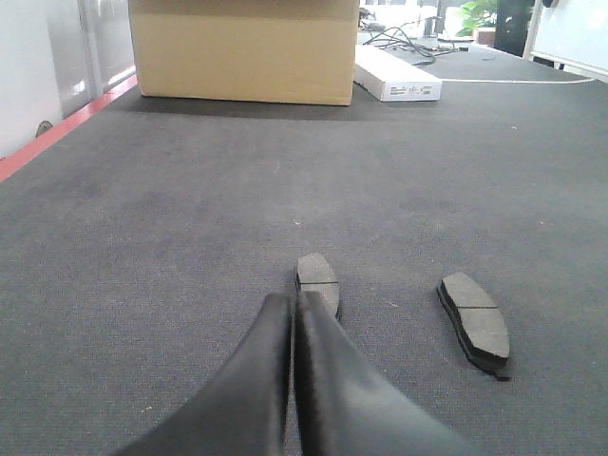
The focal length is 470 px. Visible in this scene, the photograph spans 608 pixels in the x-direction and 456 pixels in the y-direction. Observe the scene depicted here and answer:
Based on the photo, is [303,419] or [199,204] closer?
[303,419]

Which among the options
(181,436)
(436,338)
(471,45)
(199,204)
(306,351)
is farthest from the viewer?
(471,45)

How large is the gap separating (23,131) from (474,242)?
698 millimetres

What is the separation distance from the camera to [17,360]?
0.325m

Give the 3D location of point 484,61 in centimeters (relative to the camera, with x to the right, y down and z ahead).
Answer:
(68.6, -51.8, 166.8)

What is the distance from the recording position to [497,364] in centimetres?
32.6

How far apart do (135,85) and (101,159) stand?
0.505 m

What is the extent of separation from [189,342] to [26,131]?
600 mm

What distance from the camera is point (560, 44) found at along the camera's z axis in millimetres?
1597

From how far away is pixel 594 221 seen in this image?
1.764 ft

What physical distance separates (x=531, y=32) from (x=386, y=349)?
191.0 cm

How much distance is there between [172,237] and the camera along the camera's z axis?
481 millimetres

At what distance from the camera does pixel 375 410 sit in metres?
0.072

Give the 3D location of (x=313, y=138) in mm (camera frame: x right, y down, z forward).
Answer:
(40, -118, 801)

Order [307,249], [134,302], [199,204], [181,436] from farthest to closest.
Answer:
1. [199,204]
2. [307,249]
3. [134,302]
4. [181,436]

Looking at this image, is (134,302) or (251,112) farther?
(251,112)

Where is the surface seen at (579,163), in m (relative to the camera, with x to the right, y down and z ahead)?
(0.441, -0.066, 0.717)

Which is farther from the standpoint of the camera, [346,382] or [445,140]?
[445,140]

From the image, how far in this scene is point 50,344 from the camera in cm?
34.0

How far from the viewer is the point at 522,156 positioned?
0.742 metres

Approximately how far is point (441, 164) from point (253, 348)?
65.4 centimetres

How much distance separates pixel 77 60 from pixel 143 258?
707 millimetres

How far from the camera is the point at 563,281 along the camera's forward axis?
1.402 ft
